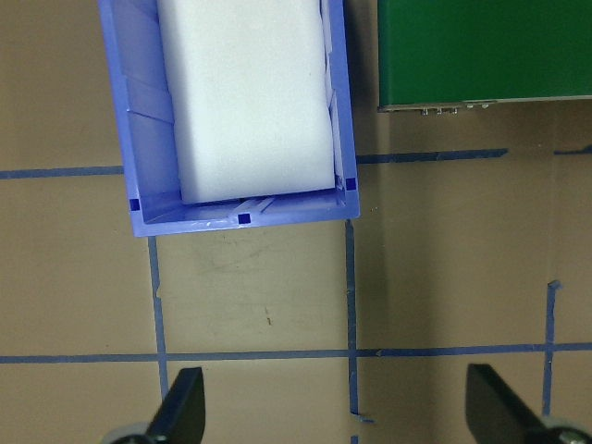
The spot at pixel [55, 206] — depth?
Answer: Around 20.8 inches.
What's the depth to the spot at pixel [144, 183]?
Answer: Approximately 15.4 inches.
How much extra depth does the spot at pixel [105, 16] have over the spot at pixel [513, 425]?
Answer: Close to 9.9 inches.
How far is the spot at pixel [112, 277] from where the picture was taken?
Answer: Close to 21.2 inches.
Please tell me the depth of the spot at pixel [1, 386] as seen from the camera.
Answer: Around 22.5 inches.
How far back from the lens is the spot at pixel [483, 152]?
Answer: Roughly 19.3 inches.
Based on this photo, what's the distance between the spot at pixel [112, 277] and the spot at pixel [105, 16]?
Answer: That's roughly 12.2 inches.
The spot at pixel [55, 206] is how far from the spot at pixel [1, 386]?
Answer: Just about 10.3 inches.
